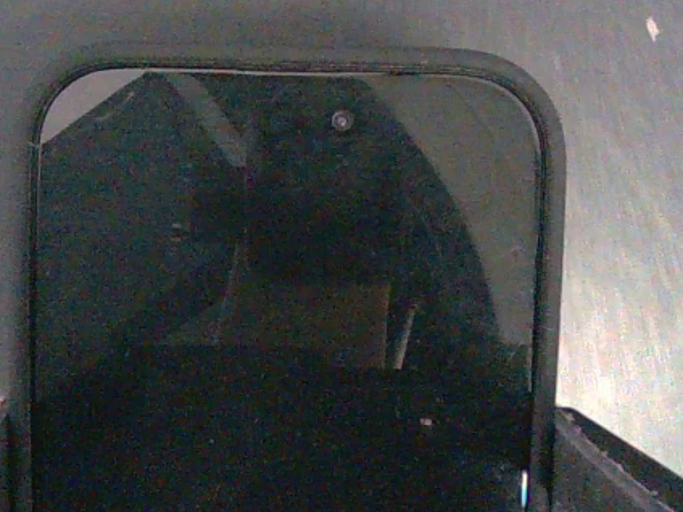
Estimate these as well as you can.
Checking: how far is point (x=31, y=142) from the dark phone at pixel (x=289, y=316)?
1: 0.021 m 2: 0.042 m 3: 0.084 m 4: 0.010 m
2: 0.042 m

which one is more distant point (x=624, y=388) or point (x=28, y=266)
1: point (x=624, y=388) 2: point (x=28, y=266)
1: point (x=624, y=388)

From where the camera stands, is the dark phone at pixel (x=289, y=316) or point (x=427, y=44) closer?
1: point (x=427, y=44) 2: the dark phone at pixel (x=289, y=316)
2: the dark phone at pixel (x=289, y=316)

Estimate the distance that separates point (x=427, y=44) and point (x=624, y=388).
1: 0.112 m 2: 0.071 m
2: 0.071 m

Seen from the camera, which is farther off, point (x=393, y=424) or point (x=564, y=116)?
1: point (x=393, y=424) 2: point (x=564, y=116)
2: point (x=564, y=116)

